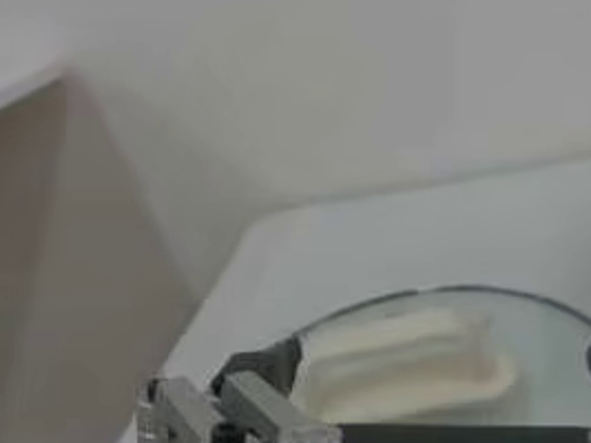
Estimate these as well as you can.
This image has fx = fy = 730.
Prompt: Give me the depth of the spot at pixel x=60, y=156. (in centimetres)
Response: About 84.4 centimetres from the camera.

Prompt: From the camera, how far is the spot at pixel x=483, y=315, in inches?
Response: Roughly 20.1 inches.

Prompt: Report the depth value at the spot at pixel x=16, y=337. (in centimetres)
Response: Looks like 96.5 centimetres.

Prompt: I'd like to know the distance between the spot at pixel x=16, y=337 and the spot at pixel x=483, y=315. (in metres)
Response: approx 0.656 metres

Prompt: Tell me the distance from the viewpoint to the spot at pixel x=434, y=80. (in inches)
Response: The camera is 28.0 inches from the spot at pixel x=434, y=80.

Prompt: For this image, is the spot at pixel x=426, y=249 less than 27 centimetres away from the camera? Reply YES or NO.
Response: NO

